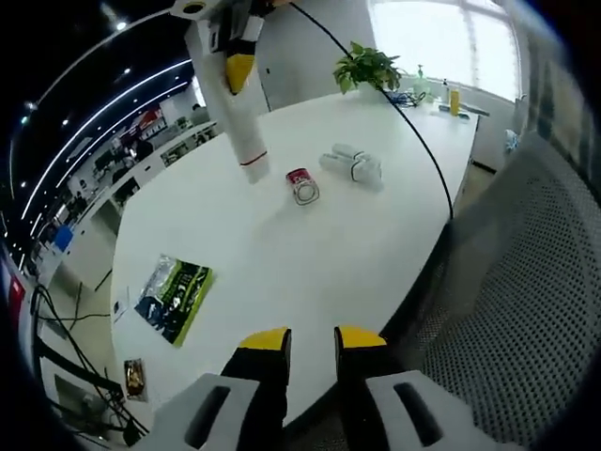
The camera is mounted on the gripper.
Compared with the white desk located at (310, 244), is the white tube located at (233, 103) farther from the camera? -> no
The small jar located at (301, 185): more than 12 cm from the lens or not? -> yes
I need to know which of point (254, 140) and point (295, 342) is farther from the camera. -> Point (254, 140) sits farther back.
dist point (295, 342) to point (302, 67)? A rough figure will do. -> Approximately 334 cm.
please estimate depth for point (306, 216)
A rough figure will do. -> 28 cm, roughly.
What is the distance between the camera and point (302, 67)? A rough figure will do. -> Roughly 218 cm from the viewpoint.
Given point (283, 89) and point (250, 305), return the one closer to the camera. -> The nearer one is point (250, 305).
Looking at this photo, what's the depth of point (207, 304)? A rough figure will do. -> It's about 21 cm away.
